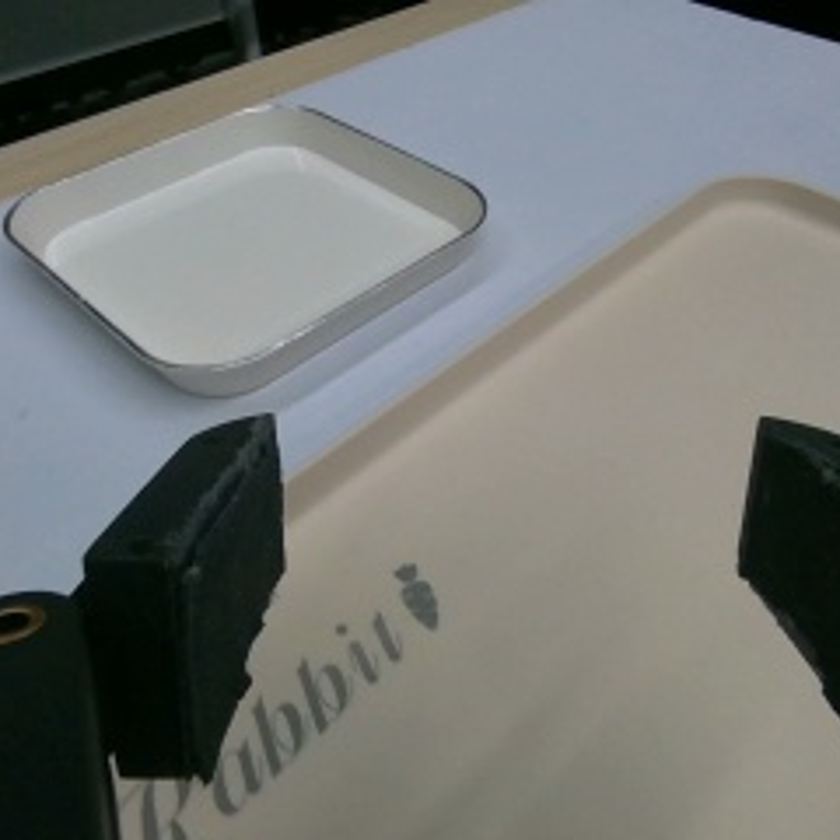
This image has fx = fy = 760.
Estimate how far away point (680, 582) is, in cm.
20.9
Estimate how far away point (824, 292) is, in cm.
29.7
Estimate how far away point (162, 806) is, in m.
0.169
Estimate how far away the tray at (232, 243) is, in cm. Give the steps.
Physical span ≈ 15.6 cm
Edge pixels: (89, 310), (445, 173)
Apparent span = √((445 - 89)² + (310 - 173)²) = 381 px
Distance = focal length × physical span / apparent span = 760 × 15.6 / 381 = 31.1 cm
